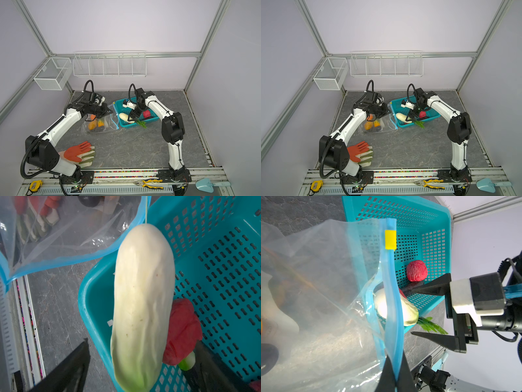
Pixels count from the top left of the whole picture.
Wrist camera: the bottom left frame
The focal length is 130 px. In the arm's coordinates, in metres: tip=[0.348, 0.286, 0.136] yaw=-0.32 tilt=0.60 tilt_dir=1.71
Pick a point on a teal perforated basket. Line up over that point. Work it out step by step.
Teal perforated basket: at (250, 266)
Where the gripper would land: (139, 348)
Error right in the picture ≈ 0.129 m
Error up in the picture ≈ 0.070 m
Picture right, in the arm's axes = (cos(yaw), sin(yaw)) = (cos(-0.32), sin(-0.32)) = (0.949, -0.315)
Picture up, in the arm's axes = (-sin(yaw), cos(yaw)) = (0.315, 0.949)
Move = error right × picture right + error up × picture up = 0.129 × (0.949, -0.315) + 0.070 × (0.315, 0.949) = (0.144, 0.026) m
New position = tip + move = (0.348, 0.286) + (0.144, 0.026) = (0.492, 0.312) m
Length of the move = √(0.144² + 0.026²) = 0.146 m
Lined up already (within 0.02 m)? 0.146 ≥ 0.02, so no
